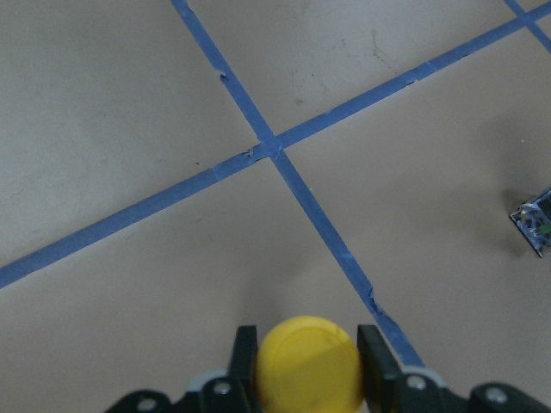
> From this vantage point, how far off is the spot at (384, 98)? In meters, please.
0.275 meters
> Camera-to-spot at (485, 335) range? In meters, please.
0.230 meters
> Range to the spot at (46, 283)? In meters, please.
0.211 meters
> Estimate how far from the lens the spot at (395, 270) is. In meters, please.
0.236 meters
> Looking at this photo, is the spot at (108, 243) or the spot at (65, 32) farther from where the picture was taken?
The spot at (65, 32)
